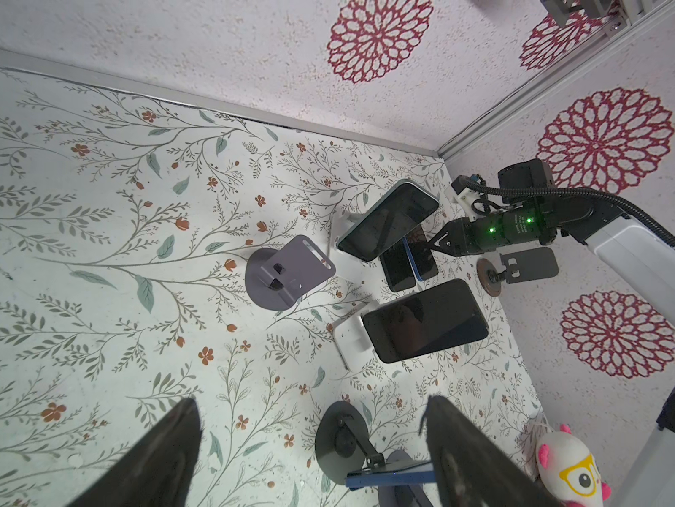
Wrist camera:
The white stand at x=349, y=340 appears at a camera distance of 42cm.
The estimated distance from pixel x=66, y=110 to the white stand at x=349, y=340 is 44cm.
The depth of pixel x=274, y=178 is 44cm.
Between pixel x=492, y=172 and pixel x=346, y=31, the distance is 56cm.
Between pixel x=277, y=445 and pixel x=580, y=109, the one lying at greater depth is pixel x=580, y=109.
